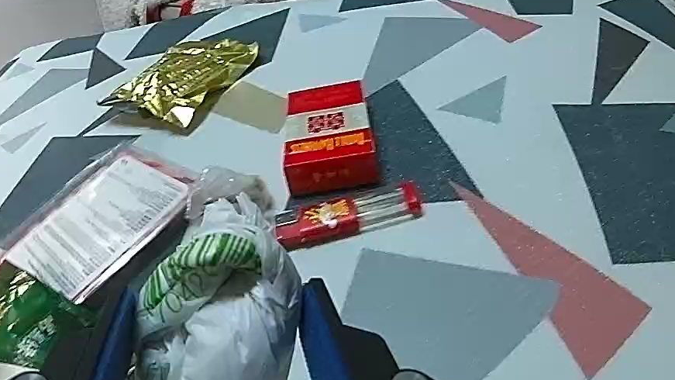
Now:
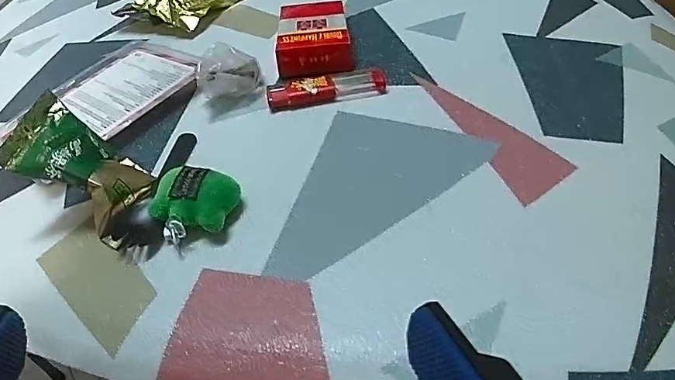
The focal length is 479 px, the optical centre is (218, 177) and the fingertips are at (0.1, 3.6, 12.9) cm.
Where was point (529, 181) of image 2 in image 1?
[595, 338]
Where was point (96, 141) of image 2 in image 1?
[72, 310]
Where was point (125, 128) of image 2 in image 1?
[108, 279]
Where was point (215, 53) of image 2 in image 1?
[209, 180]
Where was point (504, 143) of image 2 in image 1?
[565, 282]
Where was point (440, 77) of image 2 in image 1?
[485, 185]
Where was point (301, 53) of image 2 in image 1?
[315, 167]
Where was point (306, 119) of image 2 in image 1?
[324, 260]
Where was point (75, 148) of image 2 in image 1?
[47, 327]
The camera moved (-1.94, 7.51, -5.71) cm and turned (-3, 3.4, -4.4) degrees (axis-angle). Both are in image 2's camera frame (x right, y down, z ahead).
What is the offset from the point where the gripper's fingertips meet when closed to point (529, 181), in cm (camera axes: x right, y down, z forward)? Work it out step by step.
Match in image 1: (595, 338)
Lens distortion: too large to triangulate
Estimated depth ≈ 22.8 cm
Right of the camera ≈ 17.5 cm
Down from the camera ≈ 0.2 cm
Offset = (right, down, depth) - fingertips = (17.5, 0.2, 22.8) - (0.1, 3.6, 12.9) = (17.4, -3.4, 9.9) cm
Is that point where the fingertips would close? no
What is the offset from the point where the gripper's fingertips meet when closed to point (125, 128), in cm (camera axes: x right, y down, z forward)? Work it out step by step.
Match in image 1: (108, 279)
Lens distortion: small
Without the rotation = (108, 279) rotated by (3, -3.4, 4.4) degrees = (72, 245)
Parallax in y = 245 - 128 = 117 px
Pixels from centre = 245 - 177 = 68 px
Depth = (focal length × move down - pixels from centre × move ahead) / parallax = (479 × 7.51 - 68 × (-5.71)) / 117 = (3597.29 - (-388.28)) / 117 = 3985.57 / 117 = 34.1 cm
Right of the camera ≈ -6.8 cm
Down from the camera ≈ -3.6 cm
Offset = (right, down, depth) - fingertips = (-6.8, -3.6, 34.1) - (0.1, 3.6, 12.9) = (-6.9, -7.2, 21.2) cm
Is that point where the fingertips would close? no
